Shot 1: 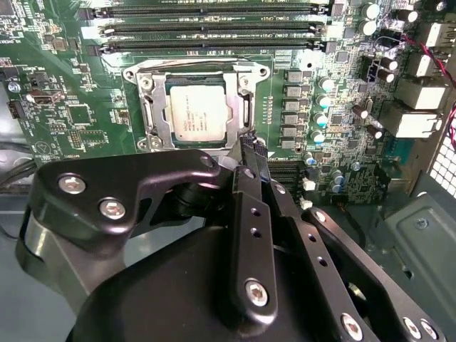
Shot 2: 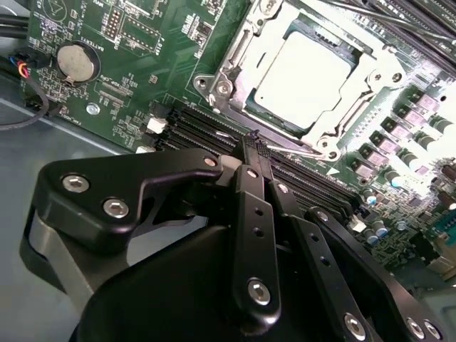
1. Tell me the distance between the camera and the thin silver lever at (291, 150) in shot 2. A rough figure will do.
18 cm
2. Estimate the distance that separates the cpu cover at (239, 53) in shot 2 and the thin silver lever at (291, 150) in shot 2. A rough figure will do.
7 cm
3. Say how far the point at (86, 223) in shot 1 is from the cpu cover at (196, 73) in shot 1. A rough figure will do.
15 cm
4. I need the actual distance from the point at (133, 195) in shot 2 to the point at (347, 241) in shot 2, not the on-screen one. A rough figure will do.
8 cm
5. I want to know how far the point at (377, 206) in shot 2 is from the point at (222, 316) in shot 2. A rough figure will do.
17 cm
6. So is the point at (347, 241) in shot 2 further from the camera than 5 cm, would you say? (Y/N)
Y
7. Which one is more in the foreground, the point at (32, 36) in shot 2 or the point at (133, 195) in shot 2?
the point at (133, 195) in shot 2
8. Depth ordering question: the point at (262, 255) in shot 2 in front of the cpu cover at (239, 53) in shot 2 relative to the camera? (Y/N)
Y
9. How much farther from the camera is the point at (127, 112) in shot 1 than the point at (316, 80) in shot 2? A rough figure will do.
6 cm
